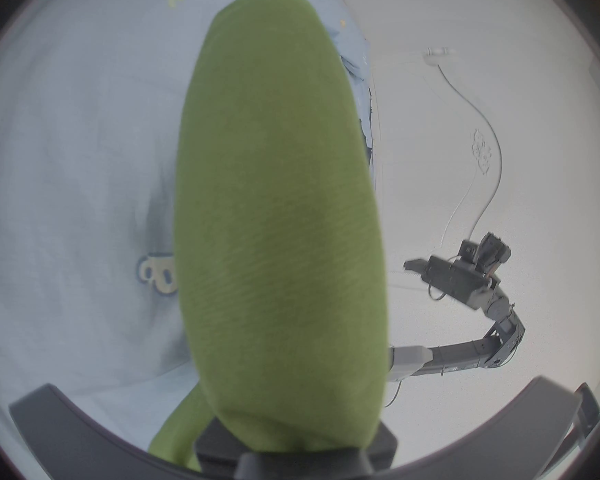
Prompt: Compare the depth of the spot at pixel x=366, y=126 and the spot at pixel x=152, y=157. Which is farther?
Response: spot at pixel x=366, y=126

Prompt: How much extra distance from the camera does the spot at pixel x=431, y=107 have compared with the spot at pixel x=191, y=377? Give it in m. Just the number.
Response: 0.526

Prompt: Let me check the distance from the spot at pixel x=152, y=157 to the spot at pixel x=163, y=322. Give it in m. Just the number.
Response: 0.132

